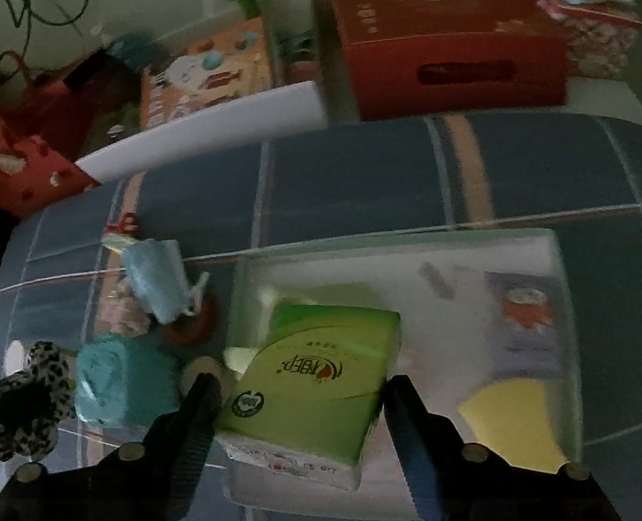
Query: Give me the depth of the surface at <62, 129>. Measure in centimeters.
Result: 47.0cm
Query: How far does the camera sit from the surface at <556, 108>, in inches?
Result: 17.3in
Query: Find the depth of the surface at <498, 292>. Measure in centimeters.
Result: 28.3cm
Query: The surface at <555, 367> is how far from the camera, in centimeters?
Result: 23.7cm
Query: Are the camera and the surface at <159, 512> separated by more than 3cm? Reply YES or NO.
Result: YES
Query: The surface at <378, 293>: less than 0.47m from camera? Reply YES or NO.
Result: YES
